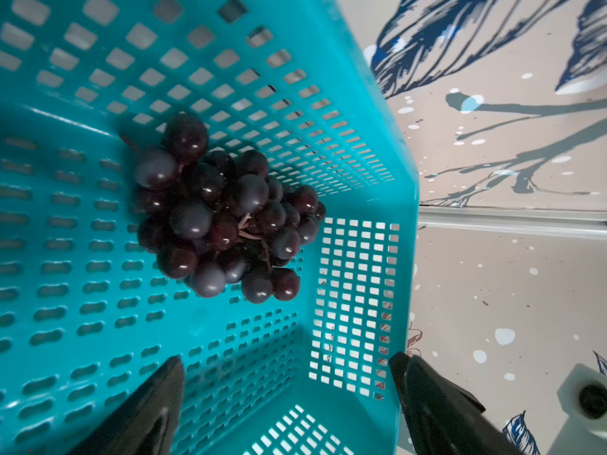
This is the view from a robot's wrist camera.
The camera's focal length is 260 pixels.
Alignment to the teal perforated basket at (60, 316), two components please: lateral and vertical.
10.0 cm to the left and 0.4 cm up
gripper pushed 4 cm where it points... still short of the teal perforated basket?
no
